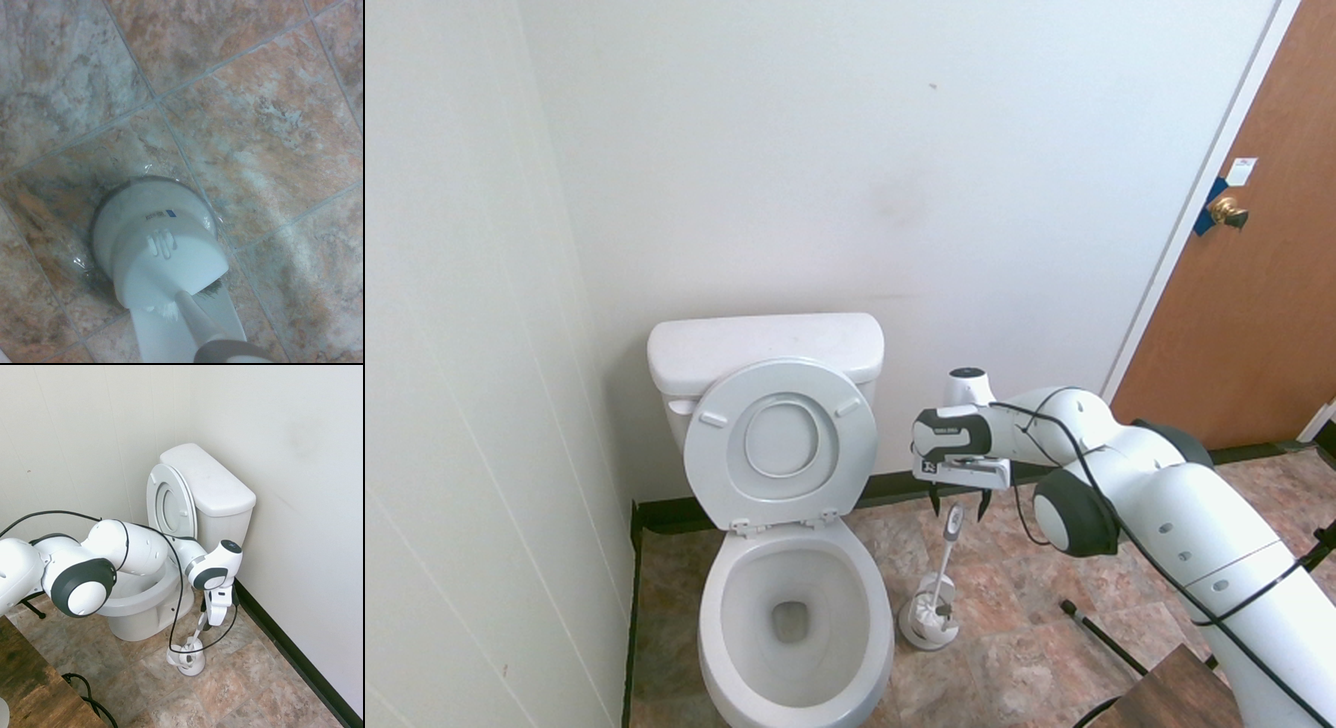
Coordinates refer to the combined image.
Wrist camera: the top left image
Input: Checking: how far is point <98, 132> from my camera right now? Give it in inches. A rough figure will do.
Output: 19 in
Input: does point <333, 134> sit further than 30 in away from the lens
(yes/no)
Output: No
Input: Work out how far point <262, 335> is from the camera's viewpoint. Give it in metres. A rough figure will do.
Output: 0.55 m
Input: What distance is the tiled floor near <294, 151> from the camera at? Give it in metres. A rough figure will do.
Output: 0.52 m
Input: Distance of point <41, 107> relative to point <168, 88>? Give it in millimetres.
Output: 135 mm
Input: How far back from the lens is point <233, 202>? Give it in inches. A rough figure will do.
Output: 21 in
